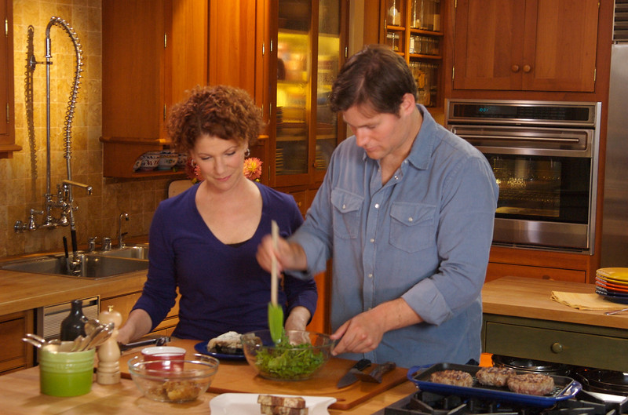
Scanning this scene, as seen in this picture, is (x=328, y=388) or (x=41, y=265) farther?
(x=41, y=265)

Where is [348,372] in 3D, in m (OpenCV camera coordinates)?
(0.08, 0.38, 1.87)

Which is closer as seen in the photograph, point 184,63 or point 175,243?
point 175,243

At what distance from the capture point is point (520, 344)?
121 inches

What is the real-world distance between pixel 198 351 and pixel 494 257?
10.0 feet

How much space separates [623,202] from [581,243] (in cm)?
32

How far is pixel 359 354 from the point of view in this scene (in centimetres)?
227

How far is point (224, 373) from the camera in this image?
1.92 meters

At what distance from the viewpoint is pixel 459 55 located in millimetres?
4891

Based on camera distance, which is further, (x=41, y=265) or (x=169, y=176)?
(x=169, y=176)

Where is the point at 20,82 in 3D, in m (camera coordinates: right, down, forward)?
(-1.31, -0.56, 3.62)

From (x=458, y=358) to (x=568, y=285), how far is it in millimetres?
1523

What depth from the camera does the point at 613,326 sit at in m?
2.89

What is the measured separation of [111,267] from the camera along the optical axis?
375 centimetres

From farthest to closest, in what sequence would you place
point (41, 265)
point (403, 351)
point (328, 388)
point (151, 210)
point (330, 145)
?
point (330, 145) > point (151, 210) > point (41, 265) > point (403, 351) > point (328, 388)

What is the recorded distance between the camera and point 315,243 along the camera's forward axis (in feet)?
7.43

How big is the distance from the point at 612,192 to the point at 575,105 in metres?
0.53

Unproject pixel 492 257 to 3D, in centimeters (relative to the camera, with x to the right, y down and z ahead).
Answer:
(106, 30, 482)

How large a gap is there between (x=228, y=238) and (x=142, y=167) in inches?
73.8

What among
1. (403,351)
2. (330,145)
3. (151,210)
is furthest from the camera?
(330,145)

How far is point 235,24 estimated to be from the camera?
4.34 metres

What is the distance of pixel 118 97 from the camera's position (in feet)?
13.1

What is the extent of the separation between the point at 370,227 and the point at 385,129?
29 centimetres
